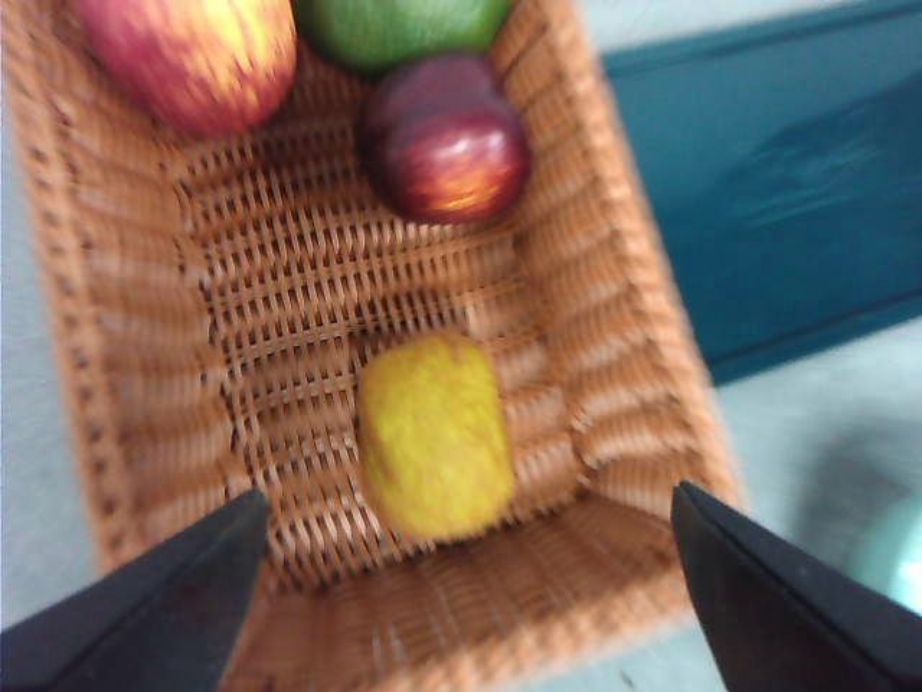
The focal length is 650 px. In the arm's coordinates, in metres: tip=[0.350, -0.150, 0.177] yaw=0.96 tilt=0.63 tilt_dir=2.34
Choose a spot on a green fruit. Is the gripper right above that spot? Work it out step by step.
Green fruit: at (396, 22)
Where the gripper would land: (438, 511)
Error right in the picture ≈ -0.016 m
Error up in the picture ≈ 0.174 m
Picture right, in the arm's axes = (cos(yaw), sin(yaw)) = (cos(0.96), sin(0.96)) = (0.574, 0.819)
Picture up, in the arm's axes = (-sin(yaw), cos(yaw)) = (-0.819, 0.574)
Move = error right * picture right + error up * picture up = -0.016 * (0.574, 0.819) + 0.174 * (-0.819, 0.574) = (-0.152, 0.087) m
New position = tip + move = (0.350, -0.150) + (-0.152, 0.087) = (0.198, -0.063) m
Distance to move = sqrt((-0.152)^2 + 0.087^2) = 0.175 m
Lined up (within 0.02 m)? 0.175 >= 0.02, so no
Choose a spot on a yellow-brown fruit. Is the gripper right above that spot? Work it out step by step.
Yellow-brown fruit: at (432, 433)
Where the gripper would land: (438, 511)
Error right in the picture ≈ -0.002 m
Error up in the picture ≈ 0.024 m
Picture right, in the arm's axes = (cos(yaw), sin(yaw)) = (cos(0.96), sin(0.96)) = (0.574, 0.819)
Picture up, in the arm's axes = (-sin(yaw), cos(yaw)) = (-0.819, 0.574)
Move = error right * picture right + error up * picture up = -0.002 * (0.574, 0.819) + 0.024 * (-0.819, 0.574) = (-0.021, 0.012) m
New position = tip + move = (0.350, -0.150) + (-0.021, 0.012) = (0.329, -0.138) m
Distance to move = sqrt((-0.021)^2 + 0.012^2) = 0.024 m
Lined up (within 0.02 m)? 0.024 >= 0.02, so no
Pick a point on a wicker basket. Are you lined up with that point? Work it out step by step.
Wicker basket: at (576, 361)
Where the gripper would land: (438, 511)
Error right in the picture ≈ 0.058 m
Error up in the picture ≈ 0.057 m
Picture right, in the arm's axes = (cos(yaw), sin(yaw)) = (cos(0.96), sin(0.96)) = (0.574, 0.819)
Picture up, in the arm's axes = (-sin(yaw), cos(yaw)) = (-0.819, 0.574)
Move = error right * picture right + error up * picture up = 0.058 * (0.574, 0.819) + 0.057 * (-0.819, 0.574) = (-0.013, 0.080) m
New position = tip + move = (0.350, -0.150) + (-0.013, 0.080) = (0.337, -0.070) m
Distance to move = sqrt((-0.013)^2 + 0.080^2) = 0.081 m
Lined up (within 0.02 m)? 0.081 >= 0.02, so no
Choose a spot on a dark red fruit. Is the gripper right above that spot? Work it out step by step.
Dark red fruit: at (444, 137)
Where the gripper would land: (438, 511)
Error right in the picture ≈ 0.000 m
Error up in the picture ≈ 0.125 m
Picture right, in the arm's axes = (cos(yaw), sin(yaw)) = (cos(0.96), sin(0.96)) = (0.574, 0.819)
Picture up, in the arm's axes = (-sin(yaw), cos(yaw)) = (-0.819, 0.574)
Move = error right * picture right + error up * picture up = 0.000 * (0.574, 0.819) + 0.125 * (-0.819, 0.574) = (-0.102, 0.072) m
New position = tip + move = (0.350, -0.150) + (-0.102, 0.072) = (0.248, -0.078) m
Distance to move = sqrt((-0.102)^2 + 0.072^2) = 0.125 m
Lined up (within 0.02 m)? 0.125 >= 0.02, so no
